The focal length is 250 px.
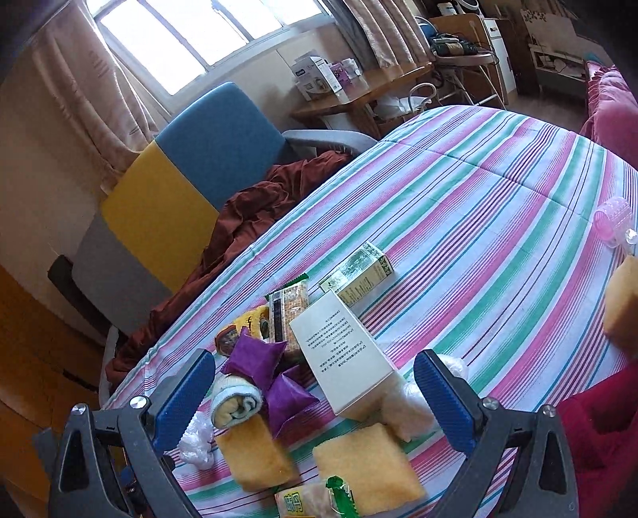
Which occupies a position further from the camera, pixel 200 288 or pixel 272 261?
pixel 200 288

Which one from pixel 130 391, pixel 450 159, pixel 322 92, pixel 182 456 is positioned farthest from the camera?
pixel 322 92

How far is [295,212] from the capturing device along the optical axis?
0.420 m

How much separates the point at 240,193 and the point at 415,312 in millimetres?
512

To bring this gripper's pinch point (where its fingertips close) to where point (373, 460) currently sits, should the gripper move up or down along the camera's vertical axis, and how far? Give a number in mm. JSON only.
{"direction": "down", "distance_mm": 82}

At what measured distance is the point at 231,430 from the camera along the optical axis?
0.191m

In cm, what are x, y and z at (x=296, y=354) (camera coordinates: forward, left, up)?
(23.4, 1.7, -7.5)

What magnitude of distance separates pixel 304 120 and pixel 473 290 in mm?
1139

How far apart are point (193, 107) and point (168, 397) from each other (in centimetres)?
99.6

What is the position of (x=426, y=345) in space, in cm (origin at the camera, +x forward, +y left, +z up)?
(18.8, -9.5, -5.7)

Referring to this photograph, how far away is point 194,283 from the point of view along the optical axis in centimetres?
46.2

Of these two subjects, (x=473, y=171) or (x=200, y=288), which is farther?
(x=200, y=288)

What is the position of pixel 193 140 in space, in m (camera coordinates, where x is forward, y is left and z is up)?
(0.713, 0.440, 0.505)

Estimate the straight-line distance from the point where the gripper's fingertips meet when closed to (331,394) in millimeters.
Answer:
51

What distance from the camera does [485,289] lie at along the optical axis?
0.181m

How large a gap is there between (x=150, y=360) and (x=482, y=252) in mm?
594

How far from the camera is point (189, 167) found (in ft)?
2.442

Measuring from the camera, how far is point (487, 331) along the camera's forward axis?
161mm

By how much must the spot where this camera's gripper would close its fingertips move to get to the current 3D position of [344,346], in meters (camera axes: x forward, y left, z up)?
(0.044, -0.021, -0.013)

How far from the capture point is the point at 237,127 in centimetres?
74.5

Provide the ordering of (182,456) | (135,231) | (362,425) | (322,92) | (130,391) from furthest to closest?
(322,92) → (135,231) → (130,391) → (182,456) → (362,425)

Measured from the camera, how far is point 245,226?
21.79 inches

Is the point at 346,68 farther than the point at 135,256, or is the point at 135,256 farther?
the point at 346,68

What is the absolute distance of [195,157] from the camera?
73.9cm

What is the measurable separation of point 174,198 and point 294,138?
48.6 cm

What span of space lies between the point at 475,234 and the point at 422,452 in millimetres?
213

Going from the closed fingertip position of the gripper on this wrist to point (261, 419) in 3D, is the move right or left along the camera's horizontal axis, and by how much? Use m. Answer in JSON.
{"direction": "left", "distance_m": 0.048}
